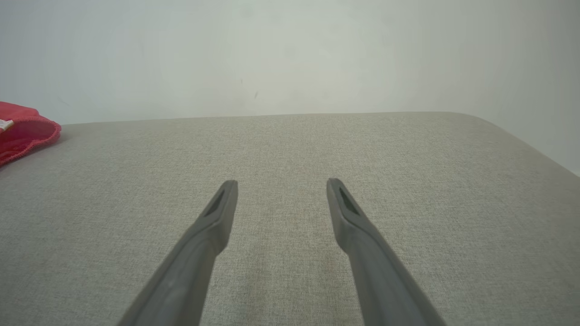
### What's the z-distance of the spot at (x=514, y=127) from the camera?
approximately 59.9 centimetres

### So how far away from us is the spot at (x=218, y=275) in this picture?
approximately 17.2 centimetres

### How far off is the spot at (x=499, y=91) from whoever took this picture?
approximately 55.2 centimetres

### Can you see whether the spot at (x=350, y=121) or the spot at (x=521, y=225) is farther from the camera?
the spot at (x=350, y=121)

